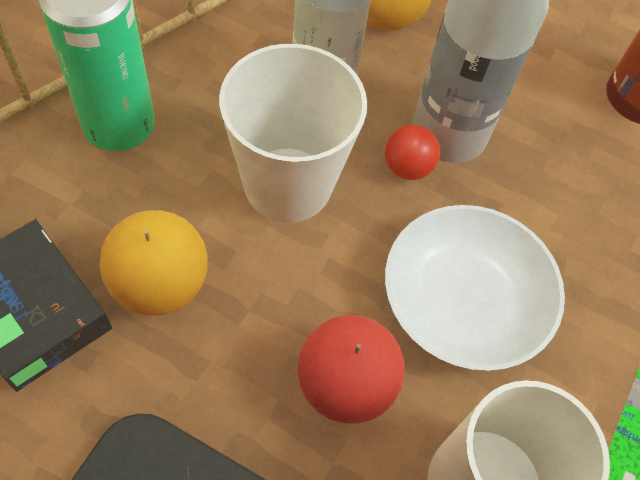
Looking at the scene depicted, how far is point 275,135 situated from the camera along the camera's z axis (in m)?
0.549

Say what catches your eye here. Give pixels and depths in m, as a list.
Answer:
- box (41, 307): 0.466 m
- can (103, 69): 0.474 m

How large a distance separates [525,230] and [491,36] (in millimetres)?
138

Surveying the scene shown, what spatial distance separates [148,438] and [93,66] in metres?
0.229

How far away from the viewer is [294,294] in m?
0.513

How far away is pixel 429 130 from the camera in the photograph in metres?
0.546

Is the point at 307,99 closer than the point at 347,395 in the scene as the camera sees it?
No

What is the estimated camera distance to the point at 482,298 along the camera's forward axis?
1.696ft

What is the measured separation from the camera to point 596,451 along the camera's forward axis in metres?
0.384

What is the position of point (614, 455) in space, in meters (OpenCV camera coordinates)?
(0.527, 0.386, 1.360)

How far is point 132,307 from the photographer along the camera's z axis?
0.466m

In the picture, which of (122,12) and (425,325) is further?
(425,325)

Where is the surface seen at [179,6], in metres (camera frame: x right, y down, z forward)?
(-0.116, -0.193, 0.627)

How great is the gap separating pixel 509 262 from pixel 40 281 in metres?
0.311

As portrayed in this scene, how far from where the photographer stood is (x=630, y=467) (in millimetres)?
1352

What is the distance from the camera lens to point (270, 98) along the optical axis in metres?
0.519

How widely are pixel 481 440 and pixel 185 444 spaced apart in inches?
7.13

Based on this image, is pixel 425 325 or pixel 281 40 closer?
pixel 425 325
